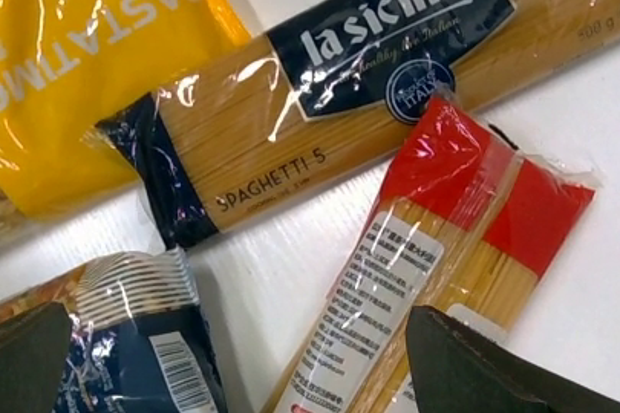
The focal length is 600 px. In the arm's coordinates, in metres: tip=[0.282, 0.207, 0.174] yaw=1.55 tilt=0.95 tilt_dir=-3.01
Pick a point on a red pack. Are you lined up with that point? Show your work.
Red pack: pixel (368, 321)
Going straight down, the gripper lands at: (315, 298)
Offset right in the image: about 0.027 m
Offset up in the image: about -0.008 m
Image right, in the arm's axes = (cos(yaw), sin(yaw)) = (cos(1.55), sin(1.55)) = (0.021, 1.000)
Image up, in the arm's axes = (-sin(yaw), cos(yaw)) = (-1.000, 0.021)
Move = offset right * image right + offset up * image up = 0.027 * (0.021, 1.000) + (-0.008) * (-1.000, 0.021) = (0.009, 0.027) m
Target = tip + move = (0.282, 0.207) + (0.009, 0.027) = (0.291, 0.234) m
Distance to move = sqrt(0.009^2 + 0.027^2) = 0.028 m
Lined up (within 0.02 m)? 0.028 >= 0.02, so no
